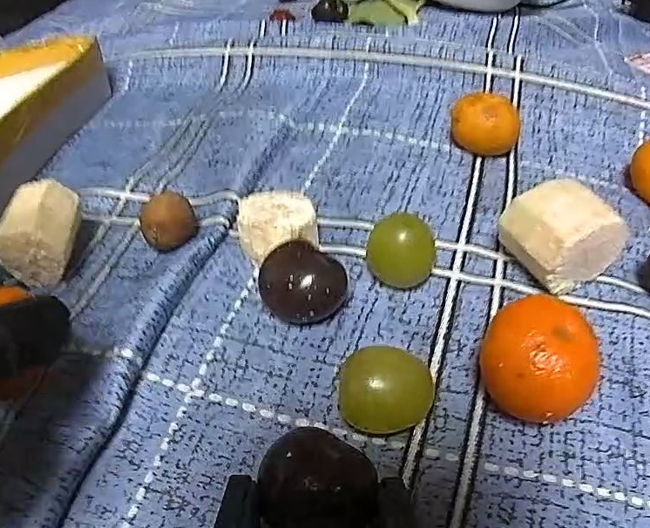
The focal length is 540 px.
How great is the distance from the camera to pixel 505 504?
0.406ft

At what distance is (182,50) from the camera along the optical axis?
33.6 centimetres

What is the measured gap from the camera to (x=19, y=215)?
183 mm

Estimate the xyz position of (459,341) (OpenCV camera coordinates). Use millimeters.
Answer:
(43, 24, 164)

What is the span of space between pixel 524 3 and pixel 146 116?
353mm

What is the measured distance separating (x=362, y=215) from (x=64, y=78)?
19.1 cm

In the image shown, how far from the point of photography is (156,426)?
0.147 meters

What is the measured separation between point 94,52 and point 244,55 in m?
0.094

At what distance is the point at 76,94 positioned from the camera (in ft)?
0.924

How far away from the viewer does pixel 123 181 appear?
0.796 feet

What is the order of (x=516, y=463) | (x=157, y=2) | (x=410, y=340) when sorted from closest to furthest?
(x=516, y=463) → (x=410, y=340) → (x=157, y=2)

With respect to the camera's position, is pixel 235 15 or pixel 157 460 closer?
pixel 157 460

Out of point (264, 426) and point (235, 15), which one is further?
point (235, 15)

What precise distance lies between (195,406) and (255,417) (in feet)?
0.063

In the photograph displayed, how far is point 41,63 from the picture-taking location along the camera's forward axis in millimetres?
311

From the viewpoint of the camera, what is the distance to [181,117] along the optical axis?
28.7 cm

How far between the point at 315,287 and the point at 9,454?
4.39 inches

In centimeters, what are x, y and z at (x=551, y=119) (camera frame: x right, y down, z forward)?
(12.1, -8.2, 26.6)

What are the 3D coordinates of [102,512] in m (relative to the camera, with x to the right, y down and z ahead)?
(-0.062, 0.067, 0.126)

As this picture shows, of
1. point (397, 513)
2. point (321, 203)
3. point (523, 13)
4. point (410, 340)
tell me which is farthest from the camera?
point (523, 13)

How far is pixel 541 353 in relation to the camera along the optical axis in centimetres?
12.9

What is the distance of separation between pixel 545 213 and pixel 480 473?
86 millimetres

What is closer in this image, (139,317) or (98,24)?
(139,317)
